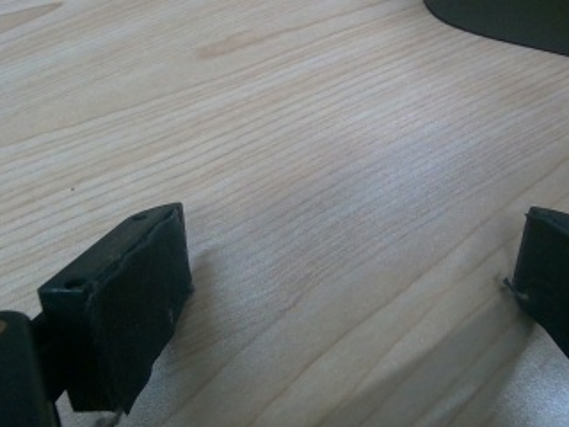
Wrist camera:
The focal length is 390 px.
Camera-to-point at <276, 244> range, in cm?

The distance from the camera to the point at <276, 244> comes out to 10.4 centimetres.

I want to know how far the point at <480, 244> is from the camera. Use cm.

The point at <480, 244> lies at roughly 10.0 centimetres from the camera.

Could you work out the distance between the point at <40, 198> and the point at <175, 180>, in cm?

In the real scene, the point at <40, 198> and the point at <175, 180> are separated by 3.8 centimetres, point to point.

